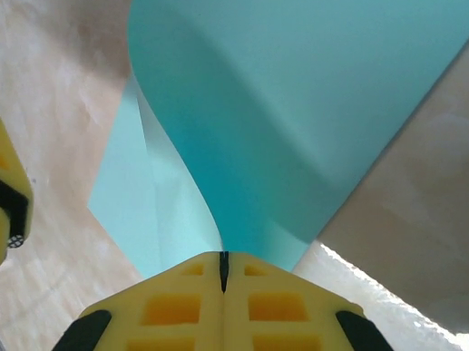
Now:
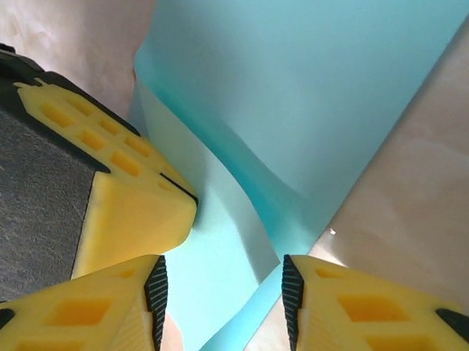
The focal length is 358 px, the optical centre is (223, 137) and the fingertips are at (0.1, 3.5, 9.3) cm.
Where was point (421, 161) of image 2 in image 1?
[446, 136]
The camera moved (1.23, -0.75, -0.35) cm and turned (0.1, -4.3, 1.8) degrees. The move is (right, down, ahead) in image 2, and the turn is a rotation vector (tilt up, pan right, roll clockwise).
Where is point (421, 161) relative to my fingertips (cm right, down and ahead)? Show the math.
Match in image 1: (446, 136)
Lens distortion: small
Corrected for the turn = (446, 136) rotated by (-0.1, 4.3, -1.8) degrees = (485, 129)
Parallax in x = 485 - 421 = 64 px
Pixels from centre = 485 - 223 = 262 px
Depth = (focal length * move right - pixels from centre * move ahead) / parallax = (358 * 1.23 - 262 * (-0.35)) / 64 = (440.34 - (-91.7)) / 64 = 532.04 / 64 = 8.3 cm
Right of the camera = (x - centre x) * depth / focal length = (421 - 223) * 8.3 / 358 = 4.6 cm
Down from the camera = (y - centre y) * depth / focal length = (161 - 137) * 8.3 / 358 = 0.6 cm
Offset = (right, down, depth) - fingertips = (4.6, 0.6, 8.3) - (0.1, 3.5, 9.3) = (4.5, -2.9, -1.0) cm
If I closed now, would that point be between the fingertips? no
